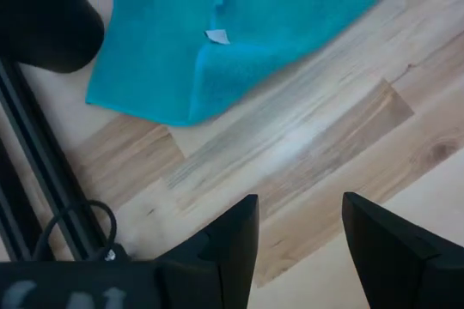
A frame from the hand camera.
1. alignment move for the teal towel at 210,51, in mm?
left 62 mm, up 59 mm
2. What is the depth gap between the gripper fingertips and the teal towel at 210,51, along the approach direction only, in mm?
148 mm
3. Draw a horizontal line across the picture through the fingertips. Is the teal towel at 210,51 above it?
yes
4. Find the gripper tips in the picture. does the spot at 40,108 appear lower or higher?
higher
